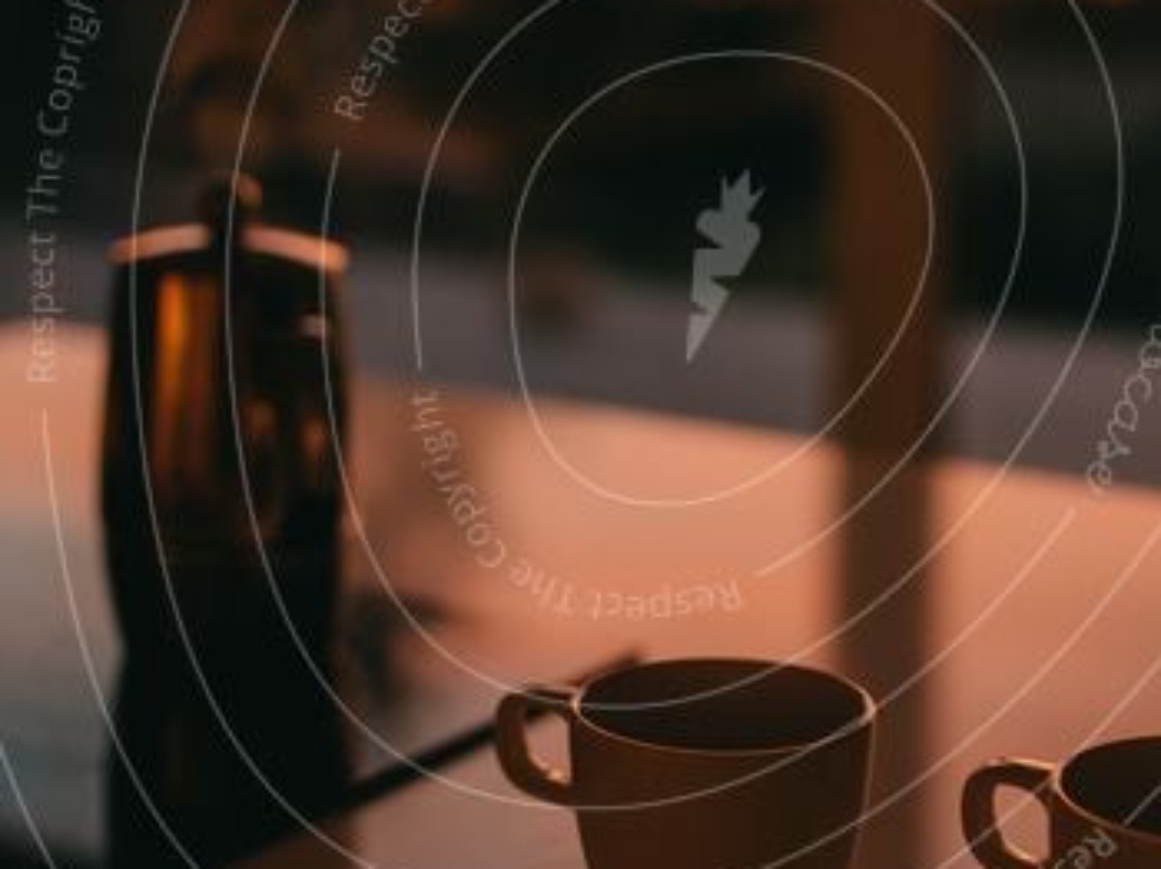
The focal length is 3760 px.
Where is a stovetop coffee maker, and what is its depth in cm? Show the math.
Position in the image: (223, 429)
Edges: (220, 651), (230, 180)
Size in pixels = √((230 − 220)² + (651 − 180)²) = 471 px
Real size ≈ 17.1 cm
Distance = focal length × real size / size in pixels = 3760 × 17.1 / 471 = 136.5 cm
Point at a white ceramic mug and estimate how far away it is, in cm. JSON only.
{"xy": [708, 840], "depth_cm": 105.5}
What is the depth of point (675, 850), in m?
1.057
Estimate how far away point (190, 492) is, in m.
1.368
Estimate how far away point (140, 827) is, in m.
1.190
